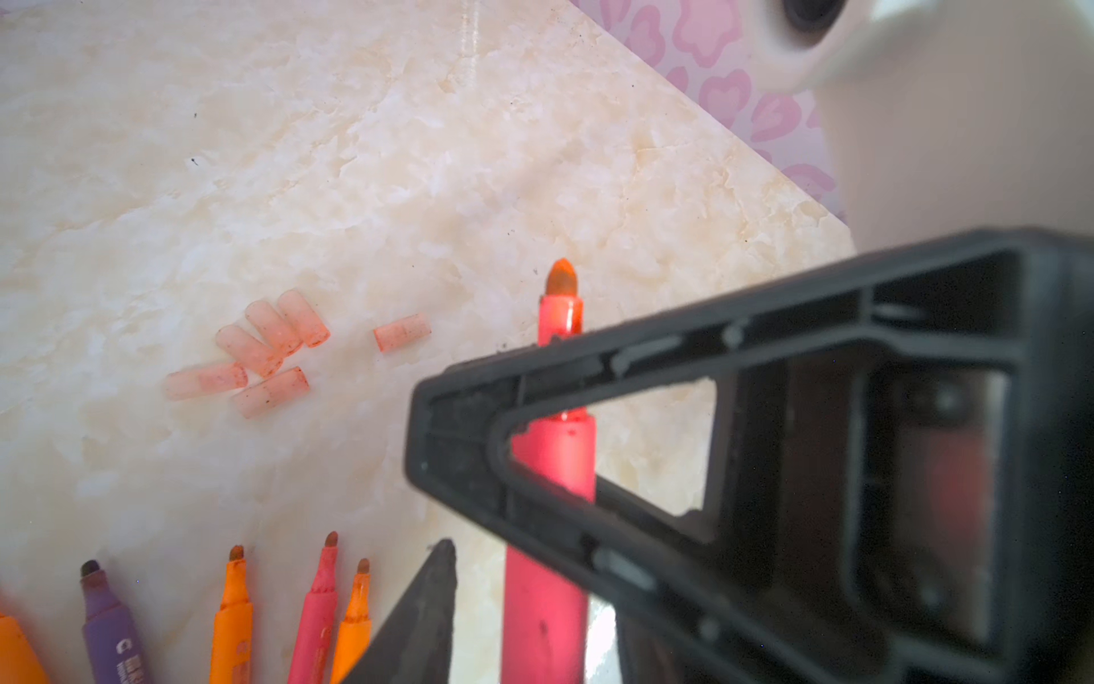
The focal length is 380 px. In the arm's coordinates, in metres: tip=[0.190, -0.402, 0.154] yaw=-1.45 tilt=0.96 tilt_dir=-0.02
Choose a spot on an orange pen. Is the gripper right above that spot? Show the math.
Orange pen: at (233, 623)
Going straight down, the gripper lands at: (479, 559)
Error right in the image ≈ -0.116 m
Error up in the image ≈ -0.023 m
Image right, in the arm's axes = (cos(yaw), sin(yaw)) = (cos(-1.45), sin(-1.45)) = (0.121, -0.993)
Image up, in the arm's axes = (-sin(yaw), cos(yaw)) = (0.993, 0.121)
Move = error right × image right + error up × image up = -0.116 × (0.121, -0.993) + (-0.023) × (0.993, 0.121) = (-0.037, 0.112) m
Target = tip + move = (0.190, -0.402) + (-0.037, 0.112) = (0.153, -0.290) m
Distance to move = √((-0.037)² + 0.112²) = 0.118 m
Lined up (within 0.02 m)? 0.118 ≥ 0.02, so no
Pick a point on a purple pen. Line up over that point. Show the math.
Purple pen: at (115, 654)
Going straight down, the gripper lands at: (479, 559)
Error right in the image ≈ -0.159 m
Error up in the image ≈ -0.033 m
Image right, in the arm's axes = (cos(yaw), sin(yaw)) = (cos(-1.45), sin(-1.45)) = (0.121, -0.993)
Image up, in the arm's axes = (-sin(yaw), cos(yaw)) = (0.993, 0.121)
Move = error right × image right + error up × image up = -0.159 × (0.121, -0.993) + (-0.033) × (0.993, 0.121) = (-0.052, 0.154) m
Target = tip + move = (0.190, -0.402) + (-0.052, 0.154) = (0.138, -0.248) m
Distance to move = √((-0.052)² + 0.154²) = 0.163 m
Lined up before the move (within 0.02 m)? 0.163 ≥ 0.02, so no
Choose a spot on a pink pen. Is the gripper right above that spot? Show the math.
Pink pen: at (321, 602)
Going straight down, the gripper lands at: (479, 559)
Error right in the image ≈ -0.079 m
Error up in the image ≈ -0.017 m
Image right, in the arm's axes = (cos(yaw), sin(yaw)) = (cos(-1.45), sin(-1.45)) = (0.121, -0.993)
Image up, in the arm's axes = (-sin(yaw), cos(yaw)) = (0.993, 0.121)
Move = error right × image right + error up × image up = -0.079 × (0.121, -0.993) + (-0.017) × (0.993, 0.121) = (-0.026, 0.076) m
Target = tip + move = (0.190, -0.402) + (-0.026, 0.076) = (0.164, -0.326) m
Distance to move = √((-0.026)² + 0.076²) = 0.080 m
Lined up (within 0.02 m)? 0.080 ≥ 0.02, so no
